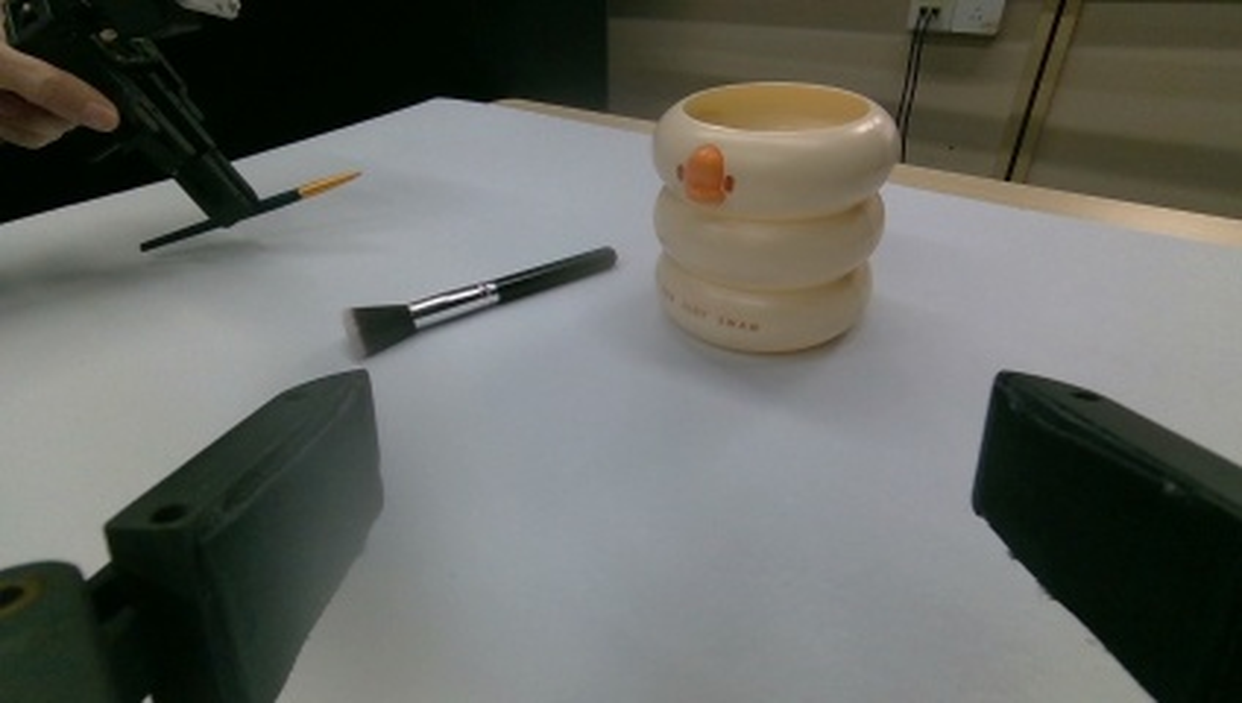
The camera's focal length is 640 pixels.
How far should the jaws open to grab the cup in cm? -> Edge to edge, the cup spans 9.7 cm.
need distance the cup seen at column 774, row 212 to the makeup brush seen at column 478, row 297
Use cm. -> In the real scene, the cup and the makeup brush are separated by 15.9 cm, point to point.
